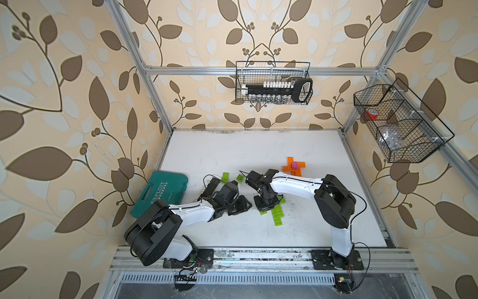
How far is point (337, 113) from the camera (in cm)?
116.2
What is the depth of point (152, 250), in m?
0.42
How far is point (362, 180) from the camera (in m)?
1.03
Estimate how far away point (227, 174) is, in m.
1.01
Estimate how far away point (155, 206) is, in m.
0.48
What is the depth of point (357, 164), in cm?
111.2
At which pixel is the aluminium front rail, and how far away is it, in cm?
(137, 259), 76.4 cm
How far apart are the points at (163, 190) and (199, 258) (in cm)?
35.4
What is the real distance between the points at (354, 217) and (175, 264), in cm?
68.9
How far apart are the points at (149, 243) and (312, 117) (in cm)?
108.9
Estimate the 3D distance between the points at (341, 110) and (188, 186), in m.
1.01
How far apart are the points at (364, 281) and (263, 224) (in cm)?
43.1
